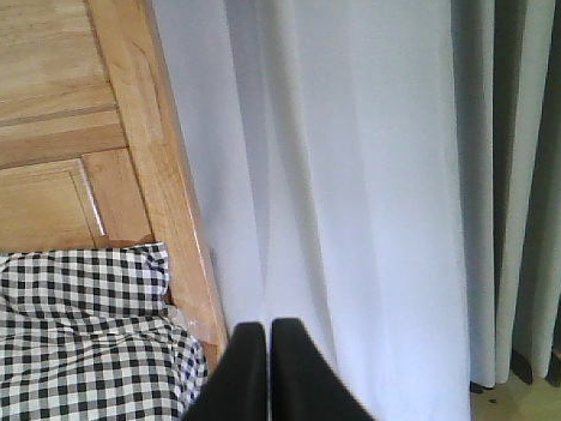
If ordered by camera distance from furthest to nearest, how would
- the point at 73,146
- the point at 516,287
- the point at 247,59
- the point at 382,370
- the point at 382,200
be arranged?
the point at 516,287, the point at 382,370, the point at 382,200, the point at 247,59, the point at 73,146

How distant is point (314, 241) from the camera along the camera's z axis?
91.8 centimetres

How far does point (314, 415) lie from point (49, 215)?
815mm

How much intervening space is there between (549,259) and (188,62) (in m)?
0.772

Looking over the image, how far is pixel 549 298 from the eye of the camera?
1195mm

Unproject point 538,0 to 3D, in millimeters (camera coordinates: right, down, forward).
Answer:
(388, -316, 917)

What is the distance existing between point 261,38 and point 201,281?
0.362m

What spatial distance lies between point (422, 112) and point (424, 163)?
3.17 inches

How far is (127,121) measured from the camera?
29.89 inches

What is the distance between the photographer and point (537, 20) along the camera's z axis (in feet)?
3.057

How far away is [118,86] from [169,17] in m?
0.169

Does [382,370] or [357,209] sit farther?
[382,370]

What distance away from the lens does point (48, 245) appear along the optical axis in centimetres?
85.0

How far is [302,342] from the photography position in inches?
4.18

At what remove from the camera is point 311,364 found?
0.320 ft

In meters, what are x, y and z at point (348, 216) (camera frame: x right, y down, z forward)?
(0.105, 0.010, 0.928)

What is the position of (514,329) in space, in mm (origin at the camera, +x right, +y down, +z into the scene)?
(501, 255, 1299)

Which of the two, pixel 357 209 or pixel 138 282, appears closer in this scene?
pixel 138 282

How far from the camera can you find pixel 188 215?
0.827m

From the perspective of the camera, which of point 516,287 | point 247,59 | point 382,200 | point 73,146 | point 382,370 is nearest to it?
point 73,146

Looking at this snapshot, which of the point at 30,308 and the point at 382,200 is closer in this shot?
the point at 30,308

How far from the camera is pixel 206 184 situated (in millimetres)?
934

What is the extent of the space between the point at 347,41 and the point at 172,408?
1.764 feet
